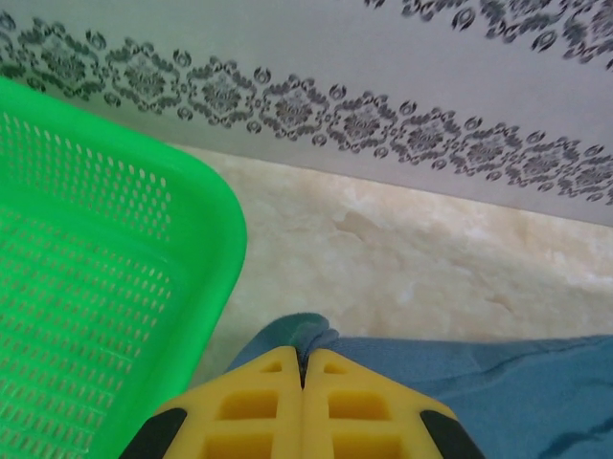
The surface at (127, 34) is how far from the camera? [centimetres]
About 26.1 centimeters.
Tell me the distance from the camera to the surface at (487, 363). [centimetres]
Around 31.6 centimeters.
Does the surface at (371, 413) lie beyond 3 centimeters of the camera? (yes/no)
yes
